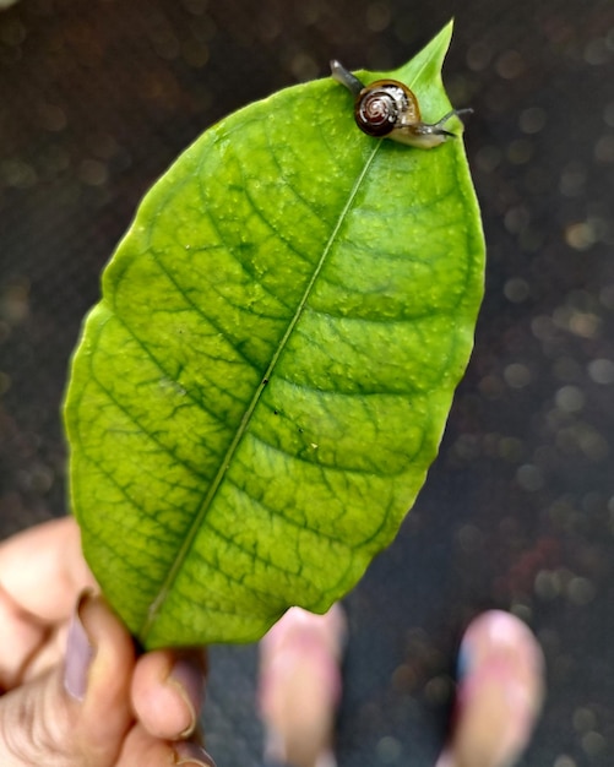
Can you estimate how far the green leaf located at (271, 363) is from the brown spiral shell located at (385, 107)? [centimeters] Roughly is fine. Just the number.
5
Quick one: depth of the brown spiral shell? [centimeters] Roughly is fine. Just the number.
19
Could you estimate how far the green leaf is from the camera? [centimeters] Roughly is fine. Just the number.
21
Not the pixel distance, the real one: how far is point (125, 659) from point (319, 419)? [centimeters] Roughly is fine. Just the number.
10
